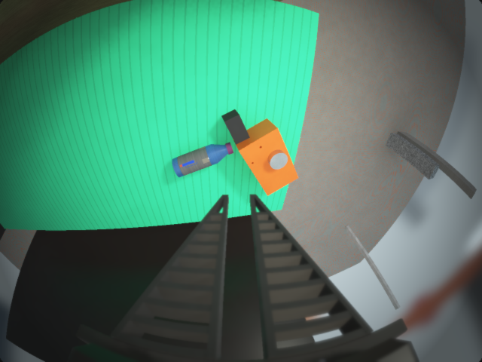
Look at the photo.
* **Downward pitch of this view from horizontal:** 50°
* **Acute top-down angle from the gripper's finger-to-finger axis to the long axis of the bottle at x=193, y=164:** 14°
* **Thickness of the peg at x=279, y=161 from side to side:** 1.9 inches
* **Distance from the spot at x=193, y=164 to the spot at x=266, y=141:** 7.3 inches
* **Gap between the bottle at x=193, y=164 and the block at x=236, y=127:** 0.4 inches
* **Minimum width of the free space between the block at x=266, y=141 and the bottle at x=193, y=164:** 0.4 inches
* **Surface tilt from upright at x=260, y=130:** 0°
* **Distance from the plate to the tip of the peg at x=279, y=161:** 0.7 inches
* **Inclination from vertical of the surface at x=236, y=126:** 90°
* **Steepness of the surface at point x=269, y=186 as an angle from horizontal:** 0°
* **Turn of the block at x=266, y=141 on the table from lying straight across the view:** 62°
